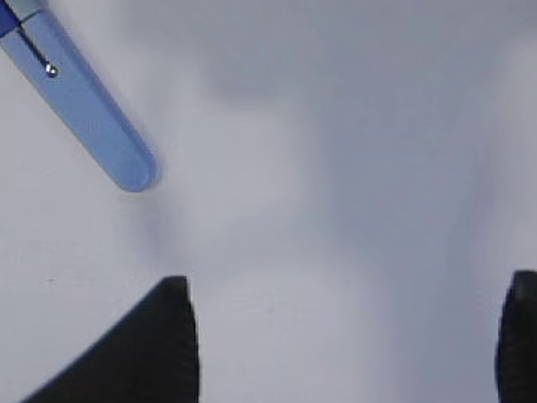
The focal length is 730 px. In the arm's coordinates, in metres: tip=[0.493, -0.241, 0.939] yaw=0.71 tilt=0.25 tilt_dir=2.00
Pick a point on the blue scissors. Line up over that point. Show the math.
Blue scissors: pixel (14, 18)
Going straight down, the gripper lands at: (308, 137)
Error right in the picture ~ -0.099 m
Error up in the picture ~ 0.043 m
Picture right, in the arm's axes = (cos(yaw), sin(yaw)) = (cos(0.71), sin(0.71)) = (0.758, 0.652)
Picture up, in the arm's axes = (-sin(yaw), cos(yaw)) = (-0.652, 0.758)
Move = error right * picture right + error up * picture up = -0.099 * (0.758, 0.652) + 0.043 * (-0.652, 0.758) = (-0.103, -0.032) m
New position = tip + move = (0.493, -0.241) + (-0.103, -0.032) = (0.390, -0.273) m
Distance to move = sqrt((-0.103)**2 + (-0.032)**2) = 0.108 m
Lined up to begin with (within 0.02 m)? 0.108 >= 0.02, so no
